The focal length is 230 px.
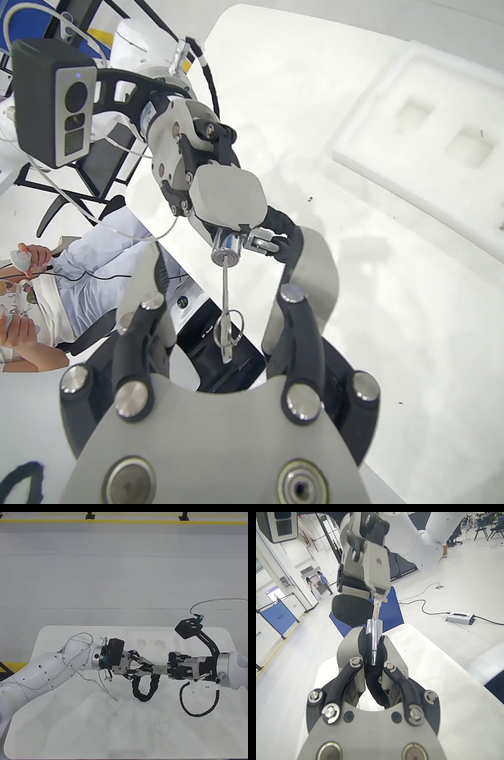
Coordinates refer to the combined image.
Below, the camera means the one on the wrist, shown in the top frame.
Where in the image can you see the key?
(224,291)

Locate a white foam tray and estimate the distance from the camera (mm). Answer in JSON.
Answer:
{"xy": [381, 144], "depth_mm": 358}

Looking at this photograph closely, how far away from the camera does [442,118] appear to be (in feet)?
1.085

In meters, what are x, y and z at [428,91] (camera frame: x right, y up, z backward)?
(0.267, 0.241, -0.334)

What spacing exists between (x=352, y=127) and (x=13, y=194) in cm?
360.5

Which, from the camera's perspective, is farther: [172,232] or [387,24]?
[387,24]

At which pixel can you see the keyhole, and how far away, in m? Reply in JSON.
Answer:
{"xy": [224, 258], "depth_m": 0.143}

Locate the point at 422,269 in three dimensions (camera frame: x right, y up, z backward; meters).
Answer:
(0.260, -0.027, -0.365)

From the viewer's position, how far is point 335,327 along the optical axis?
41.2 centimetres

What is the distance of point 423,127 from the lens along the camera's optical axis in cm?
33.9

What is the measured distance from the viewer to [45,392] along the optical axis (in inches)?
10.75

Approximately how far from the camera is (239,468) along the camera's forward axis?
0.159 ft

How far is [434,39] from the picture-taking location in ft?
2.689

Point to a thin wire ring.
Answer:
[229,329]

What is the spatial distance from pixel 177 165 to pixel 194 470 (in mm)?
177

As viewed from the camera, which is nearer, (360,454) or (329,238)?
(360,454)

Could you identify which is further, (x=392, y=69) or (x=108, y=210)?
(x=108, y=210)

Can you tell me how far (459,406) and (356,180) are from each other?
0.378 metres

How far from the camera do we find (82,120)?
131 millimetres

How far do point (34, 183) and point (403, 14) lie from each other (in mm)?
1631

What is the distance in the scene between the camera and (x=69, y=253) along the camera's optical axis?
74.5 cm
